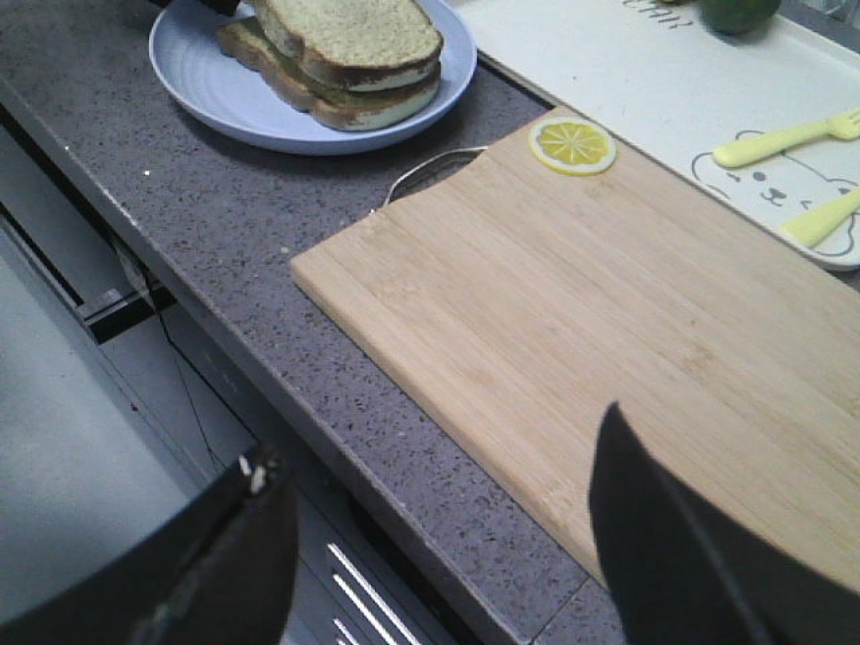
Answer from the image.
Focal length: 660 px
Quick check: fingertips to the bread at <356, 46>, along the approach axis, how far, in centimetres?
35.6
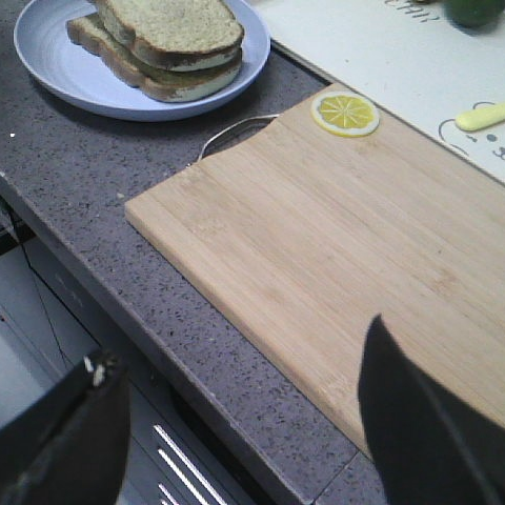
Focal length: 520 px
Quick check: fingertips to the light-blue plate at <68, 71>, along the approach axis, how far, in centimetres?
39.2
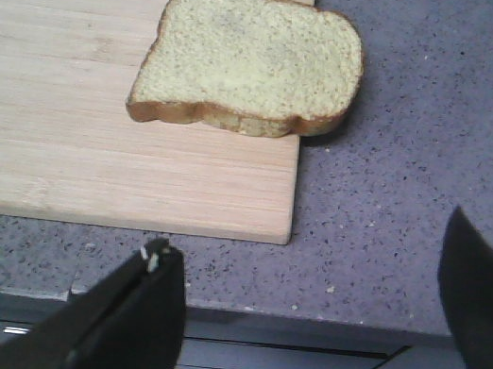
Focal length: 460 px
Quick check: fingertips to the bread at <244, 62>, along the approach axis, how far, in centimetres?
20.4
